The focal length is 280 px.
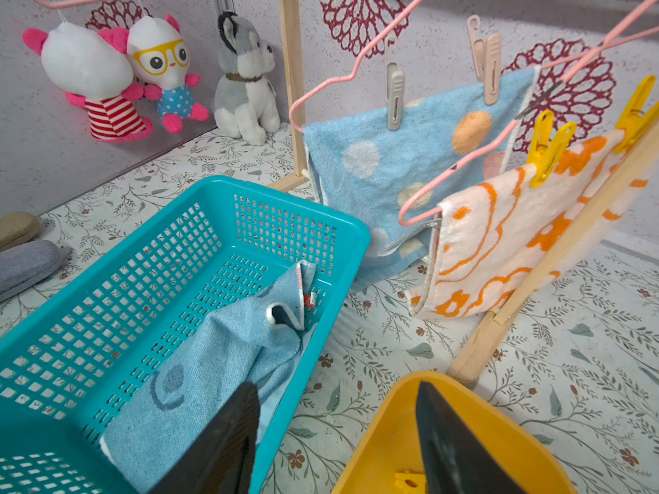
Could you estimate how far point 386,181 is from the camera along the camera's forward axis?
33.5 centimetres

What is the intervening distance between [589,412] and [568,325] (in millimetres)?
104

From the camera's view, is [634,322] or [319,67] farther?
[319,67]

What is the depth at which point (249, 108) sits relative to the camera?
631 millimetres

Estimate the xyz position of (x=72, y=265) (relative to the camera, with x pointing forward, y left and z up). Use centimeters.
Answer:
(44.0, 40.0, -2.7)

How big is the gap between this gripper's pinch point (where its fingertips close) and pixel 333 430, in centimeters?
24.3

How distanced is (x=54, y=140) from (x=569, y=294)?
3.124 ft

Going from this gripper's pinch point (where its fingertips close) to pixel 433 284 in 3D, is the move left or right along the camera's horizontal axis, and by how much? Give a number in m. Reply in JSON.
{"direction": "right", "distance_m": 0.099}

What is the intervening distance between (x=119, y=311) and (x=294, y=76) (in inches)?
15.49

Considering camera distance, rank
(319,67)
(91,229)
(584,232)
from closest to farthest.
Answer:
(584,232)
(91,229)
(319,67)

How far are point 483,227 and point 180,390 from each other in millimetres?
323

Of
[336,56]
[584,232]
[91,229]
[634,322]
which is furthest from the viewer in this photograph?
[336,56]

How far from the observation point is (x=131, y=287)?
1.092 feet

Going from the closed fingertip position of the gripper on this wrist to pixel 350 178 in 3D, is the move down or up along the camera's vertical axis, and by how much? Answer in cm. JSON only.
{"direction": "up", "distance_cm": 12.7}

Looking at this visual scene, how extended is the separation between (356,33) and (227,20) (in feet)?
0.832

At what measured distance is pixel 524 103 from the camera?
29.1 cm

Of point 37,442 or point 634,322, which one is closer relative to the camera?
point 37,442

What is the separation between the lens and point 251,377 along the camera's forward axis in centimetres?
29.3

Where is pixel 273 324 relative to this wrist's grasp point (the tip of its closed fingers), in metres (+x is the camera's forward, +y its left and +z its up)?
(0.173, 0.057, -0.021)

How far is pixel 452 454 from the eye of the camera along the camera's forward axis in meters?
0.067

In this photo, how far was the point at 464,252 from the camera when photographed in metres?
0.245

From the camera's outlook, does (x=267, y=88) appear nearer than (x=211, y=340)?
No

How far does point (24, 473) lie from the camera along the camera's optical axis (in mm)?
235

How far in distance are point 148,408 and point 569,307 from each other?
542 mm

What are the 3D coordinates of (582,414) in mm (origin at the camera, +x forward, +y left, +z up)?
(305, -284, -175)

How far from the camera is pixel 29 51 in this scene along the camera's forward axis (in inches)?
18.99

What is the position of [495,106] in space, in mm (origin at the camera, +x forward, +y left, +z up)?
(286, -177, 139)
